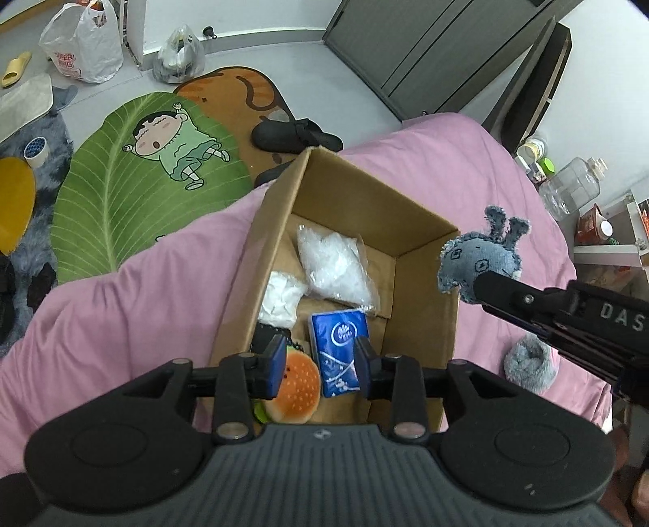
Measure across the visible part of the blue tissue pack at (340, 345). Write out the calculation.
True size ≈ 7.0 cm
Edge pixels: (336, 311), (346, 392)
Size in pixels = √((346 - 336)² + (392 - 311)²) = 82 px
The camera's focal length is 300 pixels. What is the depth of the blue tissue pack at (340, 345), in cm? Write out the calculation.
Distance from the camera = focal length × true size / size in pixels = 300 × 7.0 / 82 = 25.6 cm
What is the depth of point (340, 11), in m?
1.05
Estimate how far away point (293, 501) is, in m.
0.04
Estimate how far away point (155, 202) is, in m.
0.68
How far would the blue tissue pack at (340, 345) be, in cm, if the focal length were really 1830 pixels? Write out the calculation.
Distance from the camera = focal length × true size / size in pixels = 1830 × 7.0 / 82 = 156.2 cm
